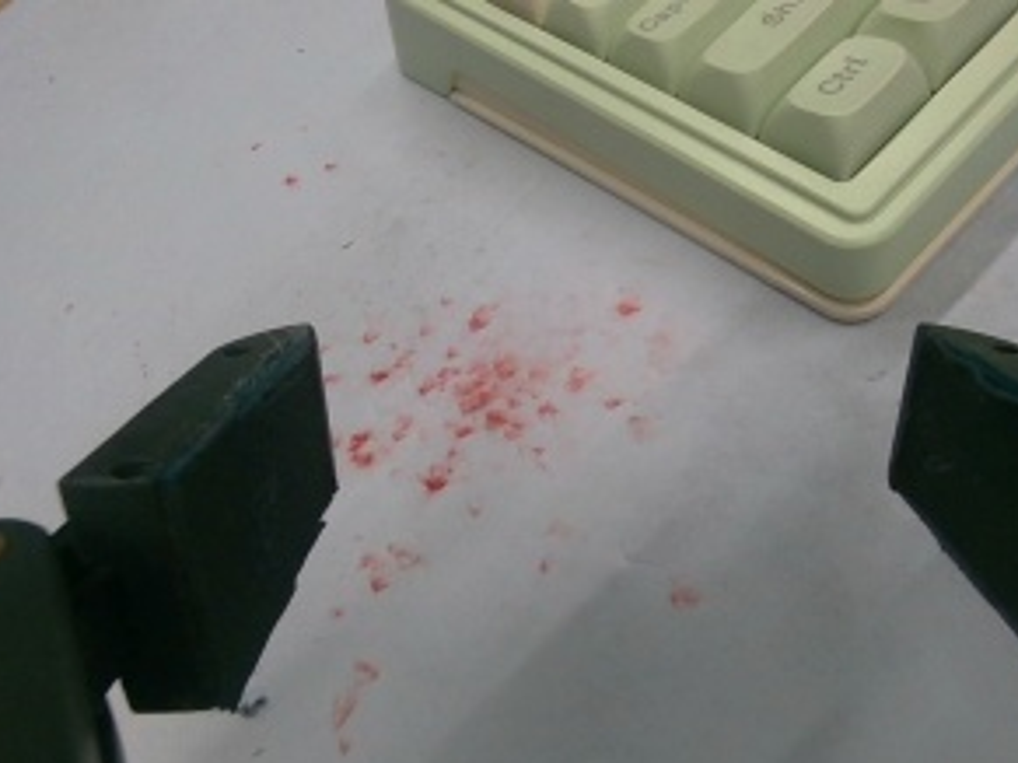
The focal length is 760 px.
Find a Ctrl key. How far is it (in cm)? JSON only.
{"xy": [858, 96], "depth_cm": 11.8}
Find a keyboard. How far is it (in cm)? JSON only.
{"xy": [806, 127], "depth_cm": 12.1}
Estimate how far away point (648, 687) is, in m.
0.12
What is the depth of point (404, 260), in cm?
17.6
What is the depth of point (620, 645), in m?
0.12
